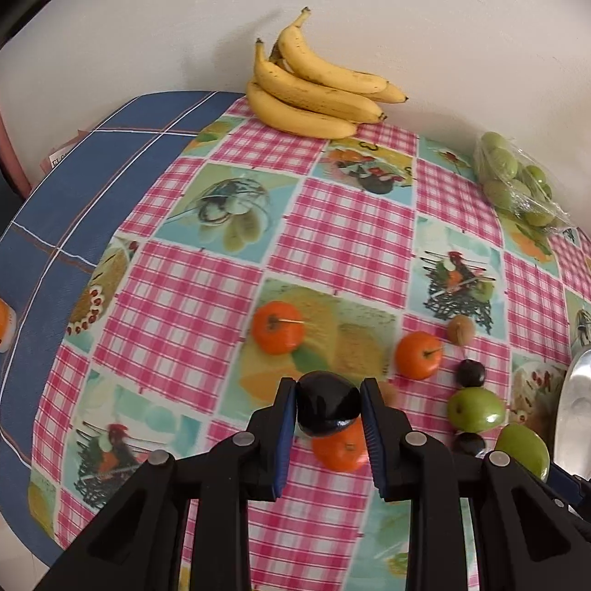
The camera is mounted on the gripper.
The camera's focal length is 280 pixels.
Which should a helper touch first if told to work through the objects from left to right in this photo, the orange seen at [277, 329] or the green fruit seen at [475, 410]?
1: the orange
2: the green fruit
1: the orange
If a box is put right beside the green fruit seen at [475, 410] on its right-hand side in the picture, is it horizontally closer to the orange seen at [277, 329] than the green fruit seen at [475, 410] is?
1: no
2: yes
1: no
